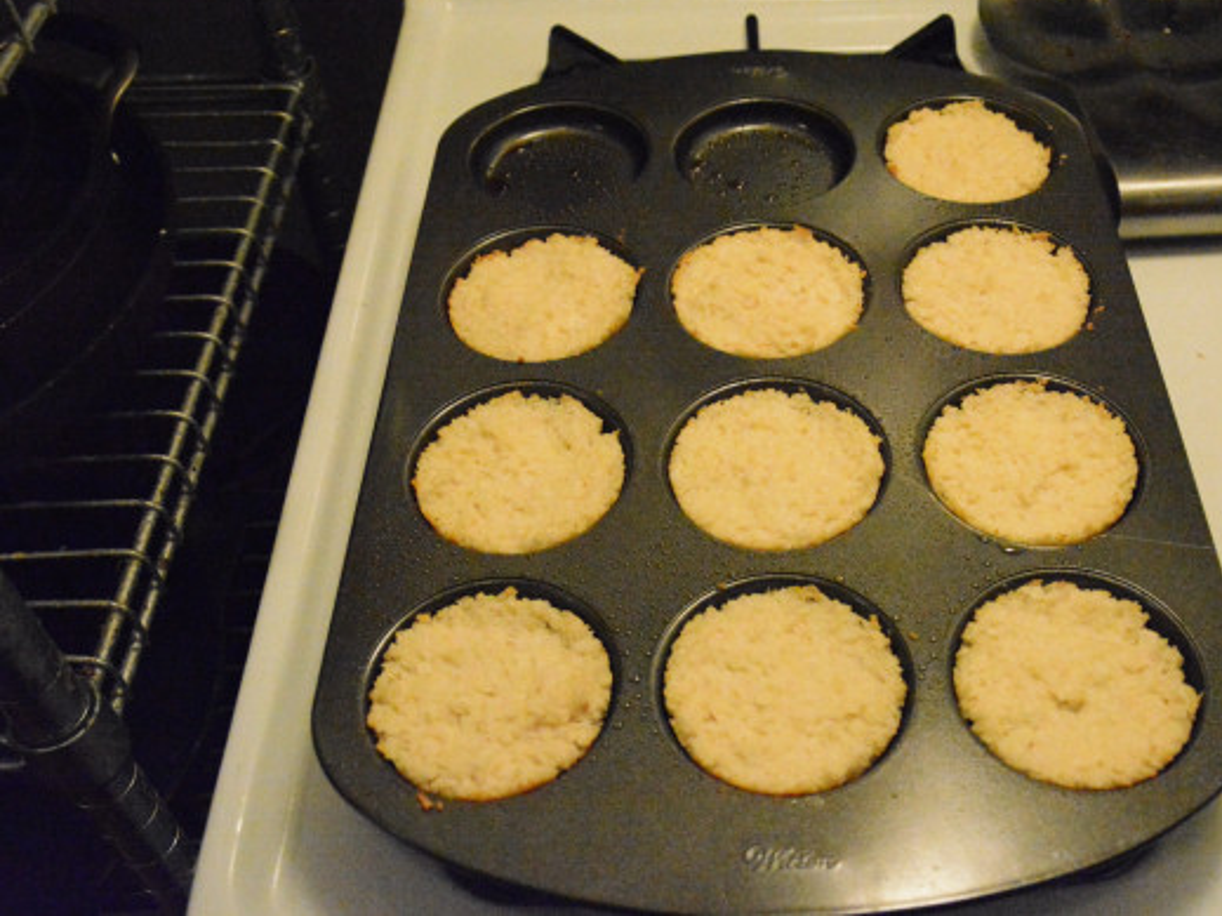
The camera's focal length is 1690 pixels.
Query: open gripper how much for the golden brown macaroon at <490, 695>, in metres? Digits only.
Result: 0.07
